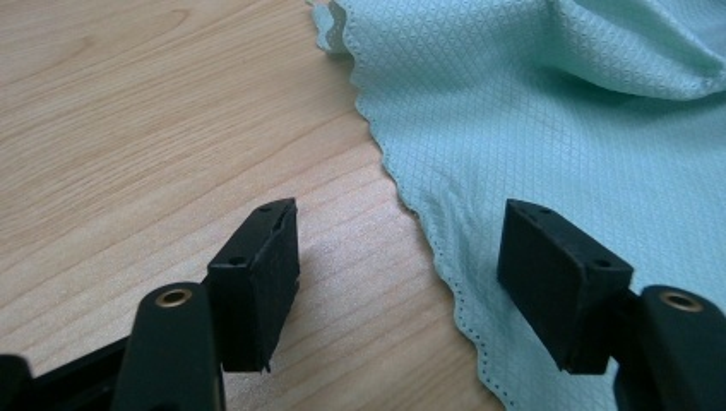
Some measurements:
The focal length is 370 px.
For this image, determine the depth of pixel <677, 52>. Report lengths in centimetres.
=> 13.8 cm from the camera.
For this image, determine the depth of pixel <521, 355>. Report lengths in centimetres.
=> 9.6 cm from the camera.
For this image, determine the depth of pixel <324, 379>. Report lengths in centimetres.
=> 9.4 cm from the camera.
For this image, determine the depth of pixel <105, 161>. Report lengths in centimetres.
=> 12.8 cm from the camera.
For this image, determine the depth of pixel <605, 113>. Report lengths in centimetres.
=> 13.9 cm from the camera.
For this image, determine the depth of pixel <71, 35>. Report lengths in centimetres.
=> 16.3 cm from the camera.
